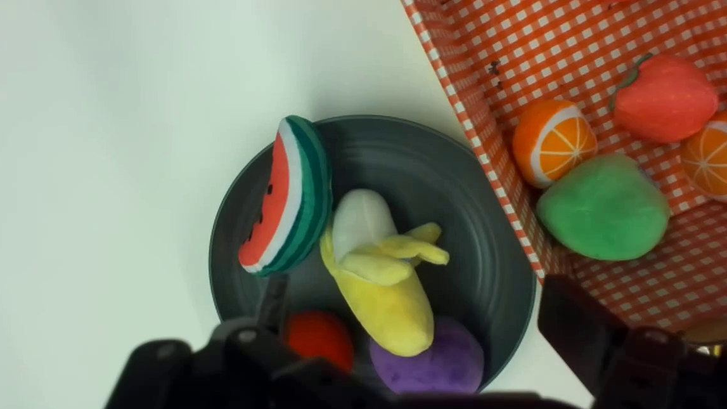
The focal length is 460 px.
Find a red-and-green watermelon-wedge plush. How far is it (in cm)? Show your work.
Pixel: (296, 196)
Opposite edges: (266, 192), (330, 213)
Apparent size = √((330 - 266)² + (213 - 192)²) = 67 px
True size ≈ 4.7 cm
Distance from the camera = focal length × true size / apparent size = 460 × 4.7 / 67 = 32.3 cm
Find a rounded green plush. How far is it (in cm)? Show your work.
Pixel: (606, 206)
Opposite edges: (570, 169), (640, 257)
Apparent size = √((640 - 570)² + (257 - 169)²) = 112 px
True size ≈ 6.4 cm
Distance from the camera = focal length × true size / apparent size = 460 × 6.4 / 112 = 26.3 cm
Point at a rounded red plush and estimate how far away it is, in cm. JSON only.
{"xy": [318, 339], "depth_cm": 35.6}
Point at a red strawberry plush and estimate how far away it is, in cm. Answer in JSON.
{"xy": [667, 97], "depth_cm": 27.4}
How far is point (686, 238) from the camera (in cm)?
30.8
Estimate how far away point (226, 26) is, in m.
0.37
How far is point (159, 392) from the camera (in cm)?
9.5
